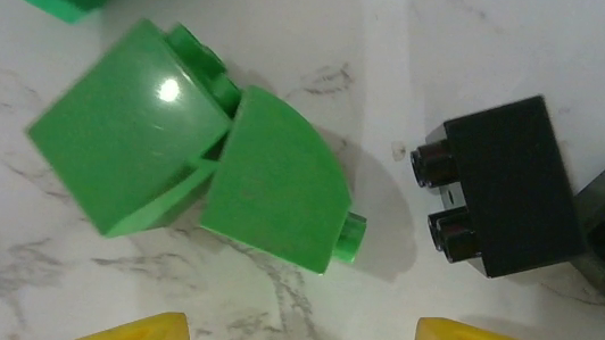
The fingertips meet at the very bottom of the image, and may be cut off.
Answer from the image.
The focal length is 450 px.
For the fingertips to be even with the green lego at 132,139, the arm must advance 0.8 inches.
Compared with the fingertips, the green lego at 132,139 sits off to the side by 1.5 inches left.
To be aimed dead at the green lego at 132,139, I should move in my camera view up.
